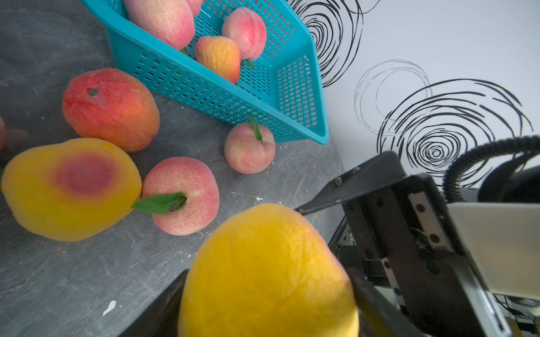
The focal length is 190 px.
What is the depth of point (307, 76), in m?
0.407
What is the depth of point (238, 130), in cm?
26.8
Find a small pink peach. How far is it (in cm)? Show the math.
Position in the image: (249, 149)
Edge pixels: (224, 146), (275, 151)
Span in the image = sqrt((275 - 224)^2 + (151 - 146)^2) = 51 px
True span: about 7.6 cm
Distance from the camera = focal length * true span / span in the image = 190 * 7.6 / 51 = 28.3 cm
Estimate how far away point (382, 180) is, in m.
0.123
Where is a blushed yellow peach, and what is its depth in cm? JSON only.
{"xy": [69, 190], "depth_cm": 12.6}
